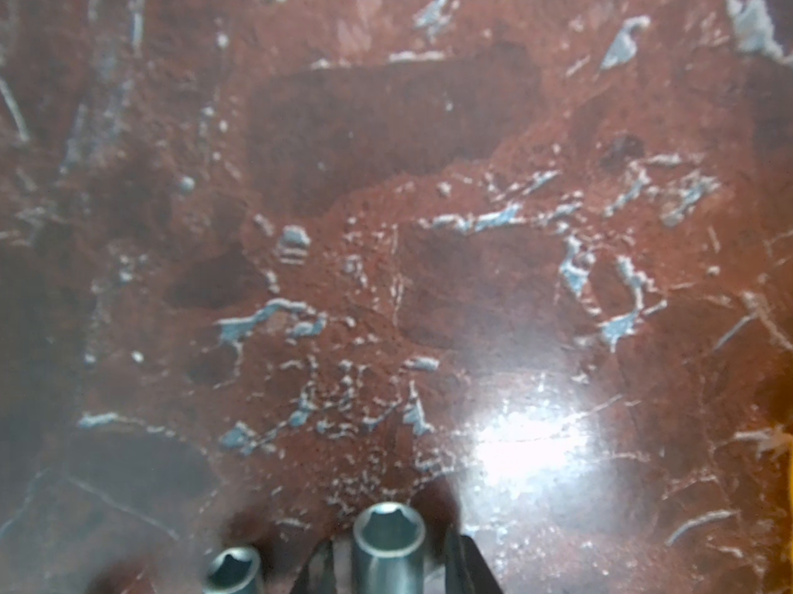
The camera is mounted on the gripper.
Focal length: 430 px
Quick one: depth of the long socket at column 387, row 531? [cm]
Answer:
Close to 8.9 cm.
What's the vertical misalignment between the gripper heading and the long socket at column 387, row 531, seen in the wrist cam? [cm]
Answer:
About 0.9 cm up.
